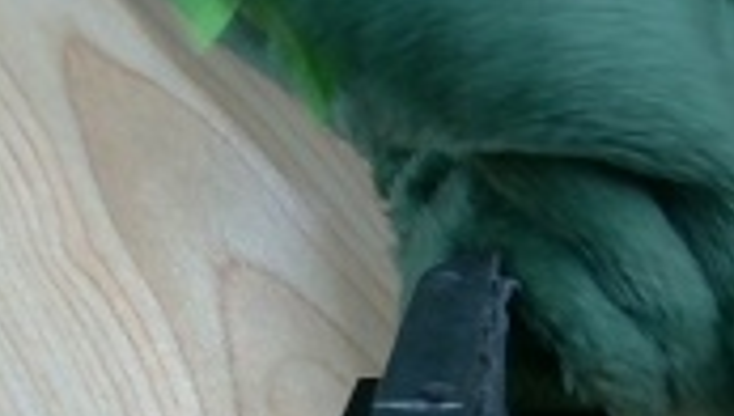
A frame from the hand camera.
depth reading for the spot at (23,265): 16 centimeters
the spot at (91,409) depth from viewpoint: 15 centimeters
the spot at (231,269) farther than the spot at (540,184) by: 7 centimeters
